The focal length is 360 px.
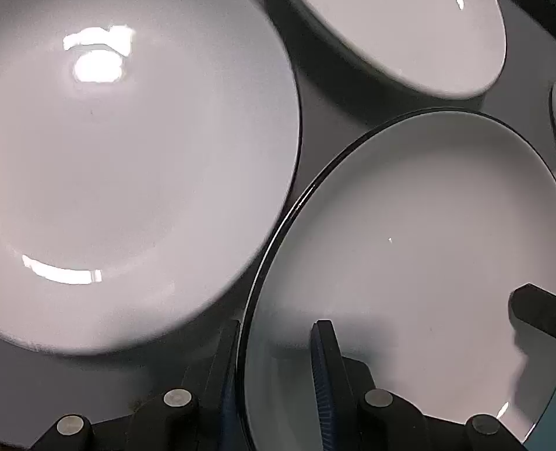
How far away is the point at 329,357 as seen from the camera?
92mm

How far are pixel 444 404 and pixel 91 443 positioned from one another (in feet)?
0.495

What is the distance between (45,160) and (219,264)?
0.093 meters

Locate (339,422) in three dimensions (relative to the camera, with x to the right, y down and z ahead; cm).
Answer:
(1.4, 4.3, 6.9)

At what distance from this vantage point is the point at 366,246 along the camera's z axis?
0.130m

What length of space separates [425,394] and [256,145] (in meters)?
0.136

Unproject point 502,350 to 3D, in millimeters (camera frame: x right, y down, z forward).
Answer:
(116, 63, 149)

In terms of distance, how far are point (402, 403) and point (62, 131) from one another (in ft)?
0.541

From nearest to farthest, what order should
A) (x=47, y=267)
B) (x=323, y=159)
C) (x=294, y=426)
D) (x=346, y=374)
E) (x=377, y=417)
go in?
(x=377, y=417) → (x=346, y=374) → (x=294, y=426) → (x=47, y=267) → (x=323, y=159)

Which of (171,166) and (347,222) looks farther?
(171,166)

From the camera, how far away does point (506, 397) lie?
14.2cm

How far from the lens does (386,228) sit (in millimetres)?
132

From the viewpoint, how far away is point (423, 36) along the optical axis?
186 mm

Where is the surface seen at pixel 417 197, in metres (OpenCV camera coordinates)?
(0.055, -0.011, 0.133)

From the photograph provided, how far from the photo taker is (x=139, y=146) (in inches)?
5.84

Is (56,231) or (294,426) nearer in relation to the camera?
(294,426)

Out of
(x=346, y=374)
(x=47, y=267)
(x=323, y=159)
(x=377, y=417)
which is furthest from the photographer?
(x=323, y=159)

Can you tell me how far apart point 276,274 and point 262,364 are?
0.030 m

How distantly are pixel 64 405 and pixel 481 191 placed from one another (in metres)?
0.218

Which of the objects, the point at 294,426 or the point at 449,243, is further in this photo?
the point at 449,243

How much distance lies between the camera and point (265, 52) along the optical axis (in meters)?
0.150

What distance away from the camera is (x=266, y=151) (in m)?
0.150

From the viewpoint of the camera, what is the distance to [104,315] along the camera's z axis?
0.137 m
